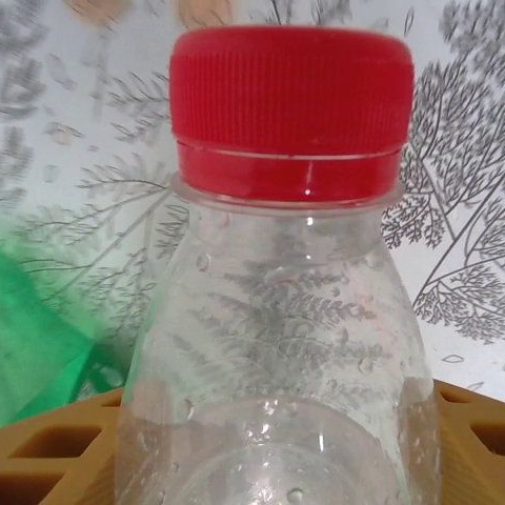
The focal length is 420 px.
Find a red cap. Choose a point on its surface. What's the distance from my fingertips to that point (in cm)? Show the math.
Where the fingertips would meet: at (285, 402), depth ≈ 9.4 cm
Red cap: at (290, 99), depth ≈ 6.0 cm
Forward = object depth - fingertip depth = 6.0 - 9.4 = -3.4 cm
Right of the fingertips ≈ 0.1 cm
Down from the fingertips ≈ -5.6 cm
Total distance = √(forward² + right² + down²) = √((-3.4)² + 0.1² + (-5.6)²) = 6.6 cm
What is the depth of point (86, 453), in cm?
6.2
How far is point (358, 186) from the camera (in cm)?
6.8
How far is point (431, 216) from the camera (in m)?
0.132
